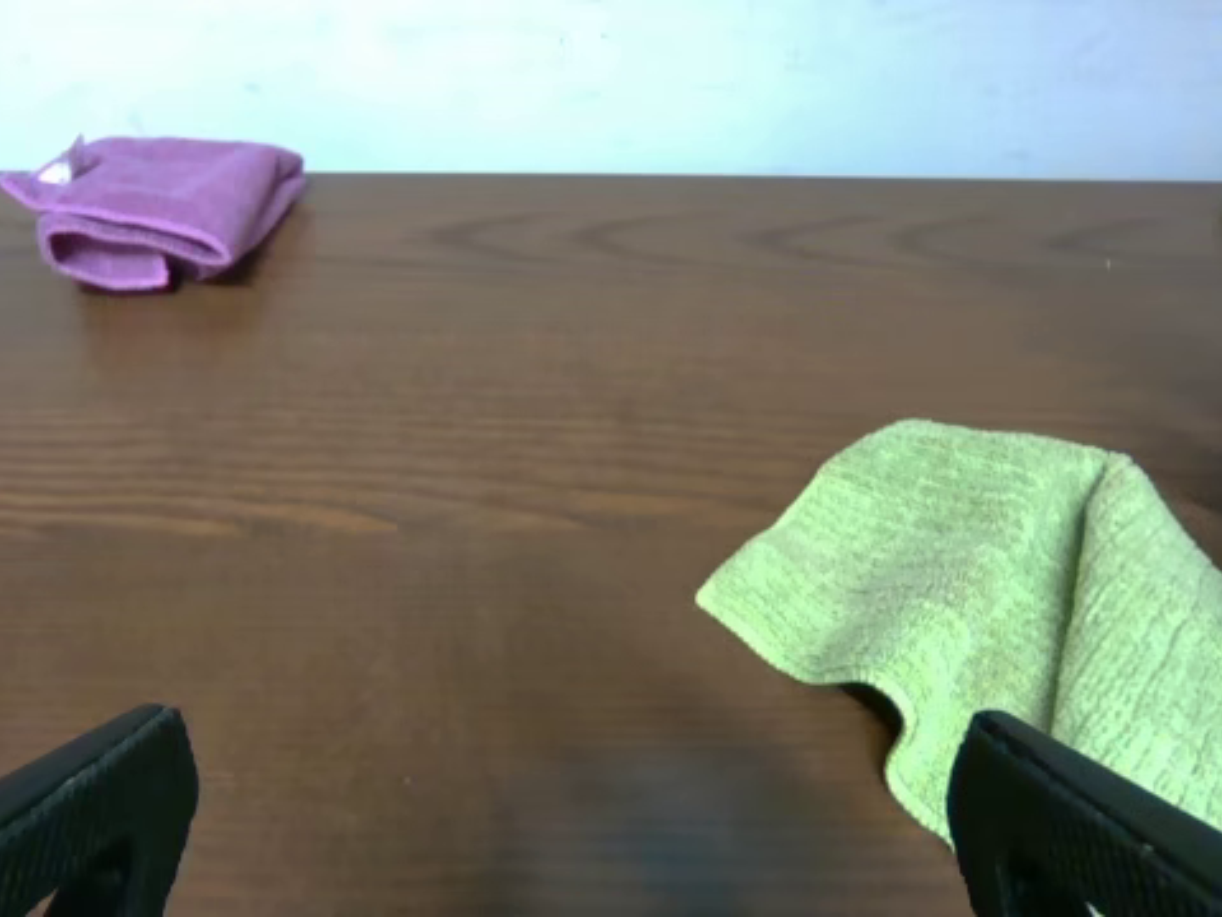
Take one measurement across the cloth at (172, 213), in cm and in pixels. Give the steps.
Actual size: about 13.3 cm
Edge pixels: (39, 213), (283, 213)
Apparent size = 283 - 39 = 244 px
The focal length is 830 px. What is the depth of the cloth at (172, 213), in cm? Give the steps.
Depth = focal length * actual size / apparent size = 830 * 13.3 / 244 = 45.2 cm
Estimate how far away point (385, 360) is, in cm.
41.1
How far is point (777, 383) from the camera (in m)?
0.404
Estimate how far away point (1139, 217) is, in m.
0.565
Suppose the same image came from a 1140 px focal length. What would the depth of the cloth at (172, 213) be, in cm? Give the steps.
Depth = focal length * actual size / apparent size = 1140 * 13.3 / 244 = 62.1 cm
